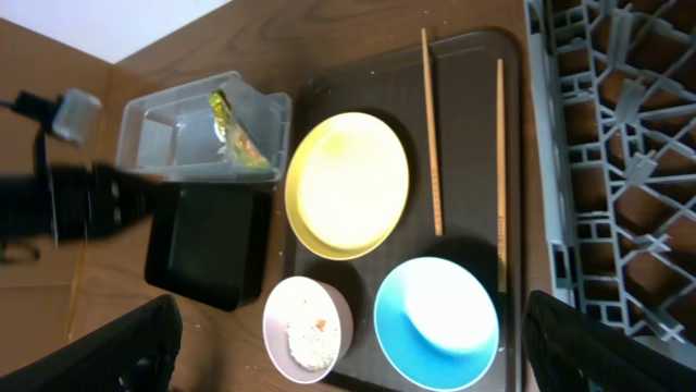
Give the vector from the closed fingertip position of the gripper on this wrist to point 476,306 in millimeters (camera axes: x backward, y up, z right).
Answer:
(-250, -75, 130)

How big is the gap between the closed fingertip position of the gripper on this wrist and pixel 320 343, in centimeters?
37.5

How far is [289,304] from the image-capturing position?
0.462 m

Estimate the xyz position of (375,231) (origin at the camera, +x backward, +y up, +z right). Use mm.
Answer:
(-425, -44, 37)

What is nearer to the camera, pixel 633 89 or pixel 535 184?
pixel 633 89

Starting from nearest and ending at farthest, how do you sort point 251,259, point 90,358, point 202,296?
point 90,358 → point 251,259 → point 202,296

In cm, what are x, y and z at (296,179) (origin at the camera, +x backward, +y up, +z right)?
(-49.5, 2.1, -6.8)

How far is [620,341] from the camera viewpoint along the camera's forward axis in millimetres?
66

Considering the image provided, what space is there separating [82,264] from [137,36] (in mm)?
577

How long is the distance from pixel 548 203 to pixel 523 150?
0.117 m

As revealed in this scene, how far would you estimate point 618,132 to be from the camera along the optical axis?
0.978 feet

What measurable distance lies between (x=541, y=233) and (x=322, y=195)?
26.4cm

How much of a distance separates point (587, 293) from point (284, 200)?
379 mm

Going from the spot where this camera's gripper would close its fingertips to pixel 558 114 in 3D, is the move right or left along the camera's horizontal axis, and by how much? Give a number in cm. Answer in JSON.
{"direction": "right", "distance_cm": 17.4}

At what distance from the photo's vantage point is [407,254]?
1.314 feet

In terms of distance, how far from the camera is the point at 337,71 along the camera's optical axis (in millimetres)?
491

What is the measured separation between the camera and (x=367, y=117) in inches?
17.24

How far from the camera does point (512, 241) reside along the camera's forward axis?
34.0 centimetres

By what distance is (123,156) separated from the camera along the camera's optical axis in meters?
0.624

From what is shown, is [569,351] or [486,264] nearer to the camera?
[569,351]

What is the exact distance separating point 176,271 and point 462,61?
0.584 m

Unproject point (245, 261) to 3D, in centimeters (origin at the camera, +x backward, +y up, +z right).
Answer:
(-49.7, -9.5, -14.0)

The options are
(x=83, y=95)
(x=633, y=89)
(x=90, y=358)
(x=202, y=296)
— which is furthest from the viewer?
(x=202, y=296)

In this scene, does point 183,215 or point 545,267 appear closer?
point 545,267

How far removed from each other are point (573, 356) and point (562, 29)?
1.162 feet

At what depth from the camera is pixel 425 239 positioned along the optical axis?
390mm

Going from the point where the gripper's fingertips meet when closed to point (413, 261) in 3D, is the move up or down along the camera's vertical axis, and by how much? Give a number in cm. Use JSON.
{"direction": "down", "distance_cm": 3.2}
